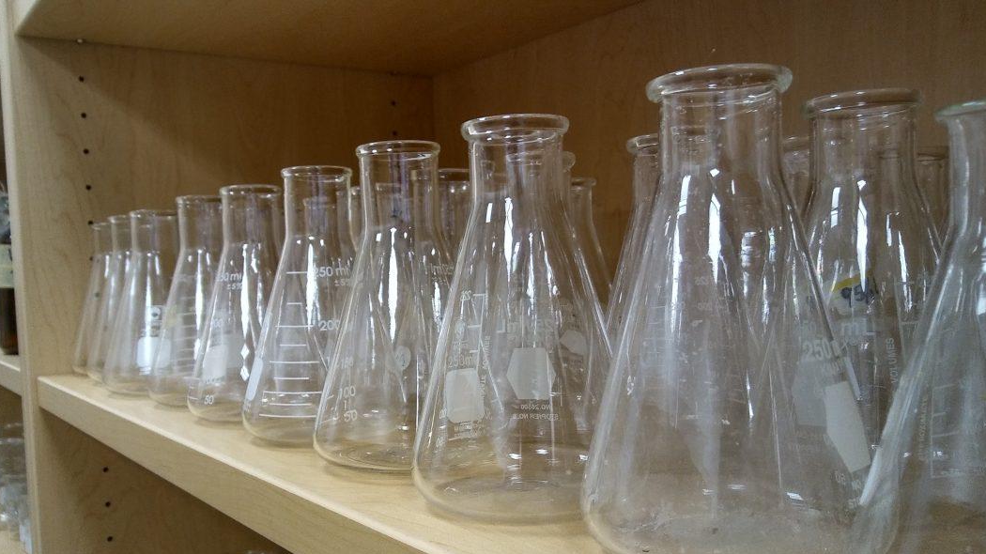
depth of the clear conical flask at (723,362)	30 centimeters
longest extent of the flask mouth at (719,80)	4 centimeters
measured depth of the flask mouth at (719,80)	31 centimeters
